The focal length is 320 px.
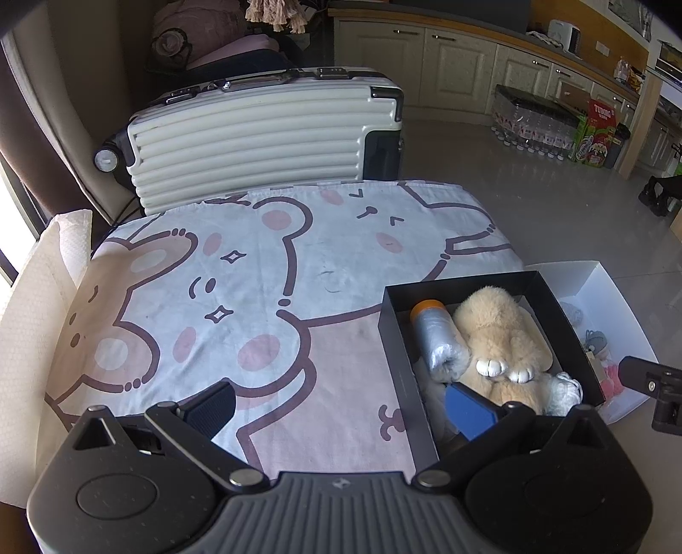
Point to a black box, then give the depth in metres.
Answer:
[394, 341], 0.301 metres

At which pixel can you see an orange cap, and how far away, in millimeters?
(427,306), 330 millimeters

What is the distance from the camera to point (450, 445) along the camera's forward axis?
0.28 m

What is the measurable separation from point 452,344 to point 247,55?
68.5 cm

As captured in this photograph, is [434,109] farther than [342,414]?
Yes

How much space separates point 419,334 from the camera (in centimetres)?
31.0

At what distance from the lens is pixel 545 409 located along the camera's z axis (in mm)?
257

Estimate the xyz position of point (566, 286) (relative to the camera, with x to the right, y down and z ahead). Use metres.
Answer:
(0.502, -0.055, 0.576)

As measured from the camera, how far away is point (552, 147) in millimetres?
1097

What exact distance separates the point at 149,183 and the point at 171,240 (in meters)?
0.13

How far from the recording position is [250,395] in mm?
316

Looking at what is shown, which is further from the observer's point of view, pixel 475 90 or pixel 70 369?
pixel 475 90

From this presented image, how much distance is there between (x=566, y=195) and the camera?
93.9 cm

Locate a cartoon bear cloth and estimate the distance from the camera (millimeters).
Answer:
(239, 273), 416 millimeters

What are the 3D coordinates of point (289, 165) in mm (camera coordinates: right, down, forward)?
(-89, -252, 507)

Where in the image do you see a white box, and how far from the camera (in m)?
[597, 294], 0.547 m

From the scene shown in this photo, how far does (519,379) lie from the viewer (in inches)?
10.09

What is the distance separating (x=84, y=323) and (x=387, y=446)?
461 mm

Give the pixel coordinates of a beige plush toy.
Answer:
(507,333)

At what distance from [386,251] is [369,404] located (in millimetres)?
223

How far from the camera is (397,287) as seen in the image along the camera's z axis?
31.5 centimetres

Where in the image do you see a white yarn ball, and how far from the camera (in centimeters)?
[565,390], 25.7 centimeters

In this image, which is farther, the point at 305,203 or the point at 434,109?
the point at 434,109
